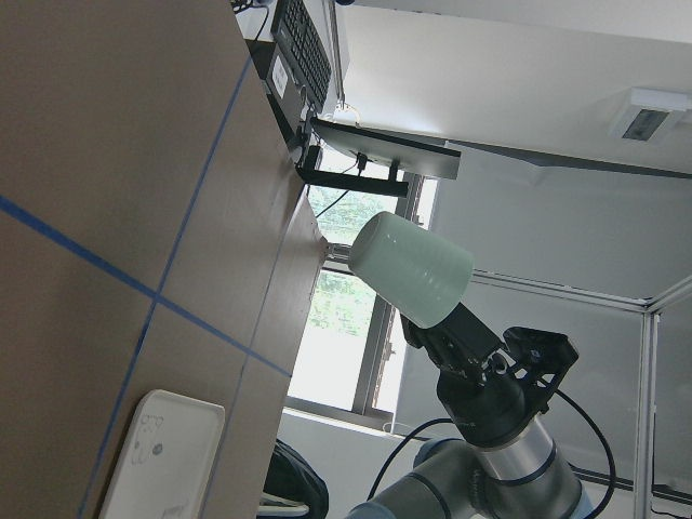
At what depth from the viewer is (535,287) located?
143.1 centimetres

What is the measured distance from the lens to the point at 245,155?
33.44 inches

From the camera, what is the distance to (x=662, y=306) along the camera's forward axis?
1.319 m

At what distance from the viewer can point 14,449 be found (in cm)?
47.5

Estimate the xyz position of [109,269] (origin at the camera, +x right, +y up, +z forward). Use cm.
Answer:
(-26.5, -0.9, 56.2)

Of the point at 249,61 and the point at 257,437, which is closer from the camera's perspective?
the point at 249,61

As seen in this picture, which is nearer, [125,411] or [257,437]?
[125,411]

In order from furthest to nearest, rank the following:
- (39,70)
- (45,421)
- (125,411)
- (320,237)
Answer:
(320,237)
(125,411)
(45,421)
(39,70)

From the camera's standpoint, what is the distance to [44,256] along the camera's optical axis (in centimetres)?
46.7

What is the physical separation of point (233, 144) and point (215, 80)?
0.114 m

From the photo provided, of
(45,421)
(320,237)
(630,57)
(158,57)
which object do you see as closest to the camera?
(45,421)

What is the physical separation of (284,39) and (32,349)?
886 millimetres

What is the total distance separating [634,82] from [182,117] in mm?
2430

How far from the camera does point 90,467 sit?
594 millimetres

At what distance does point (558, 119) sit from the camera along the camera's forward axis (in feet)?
9.077

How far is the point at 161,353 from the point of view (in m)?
0.707

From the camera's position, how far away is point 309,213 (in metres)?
1.289

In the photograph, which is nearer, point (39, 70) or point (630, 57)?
point (39, 70)

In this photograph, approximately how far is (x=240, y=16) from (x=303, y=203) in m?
0.433

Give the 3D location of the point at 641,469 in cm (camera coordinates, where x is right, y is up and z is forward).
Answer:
(71.2, -50.1, 120.2)

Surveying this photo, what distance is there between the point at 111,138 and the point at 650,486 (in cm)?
134.8

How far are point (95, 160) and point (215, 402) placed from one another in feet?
1.821

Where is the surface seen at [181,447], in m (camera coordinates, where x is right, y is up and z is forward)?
(-0.267, -0.300, 0.811)
